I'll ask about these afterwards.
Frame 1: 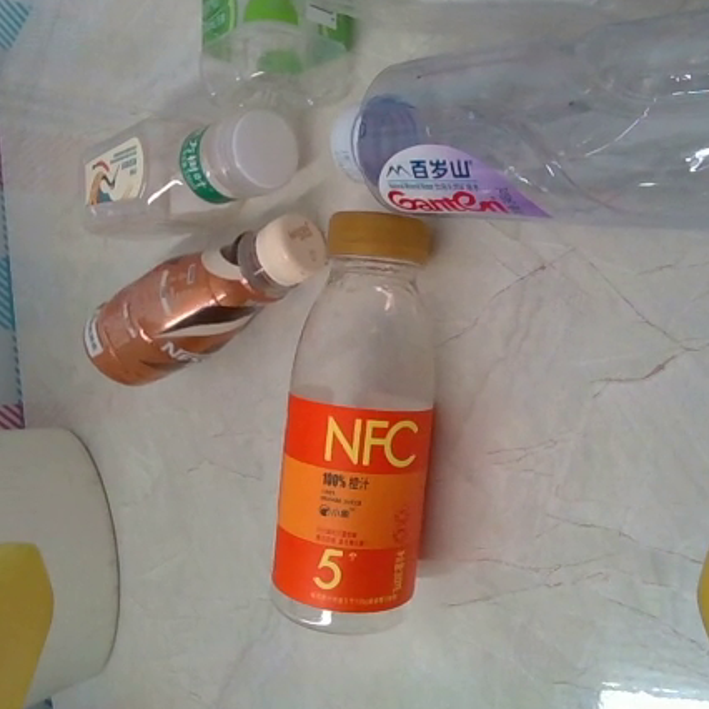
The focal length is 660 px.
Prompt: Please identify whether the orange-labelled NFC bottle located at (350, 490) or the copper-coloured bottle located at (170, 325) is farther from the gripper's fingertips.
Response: The copper-coloured bottle

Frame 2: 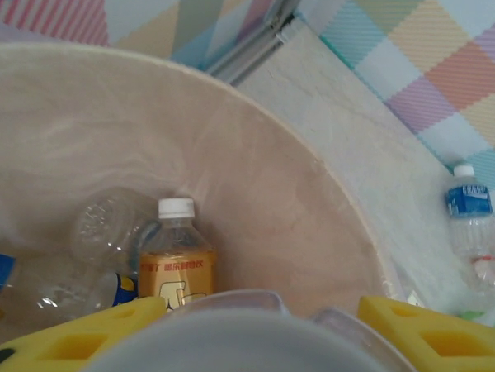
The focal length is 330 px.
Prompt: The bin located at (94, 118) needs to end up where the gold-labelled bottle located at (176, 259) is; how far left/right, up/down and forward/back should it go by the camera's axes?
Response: Right by 2.4 centimeters, down by 9.1 centimeters, forward by 8.0 centimeters

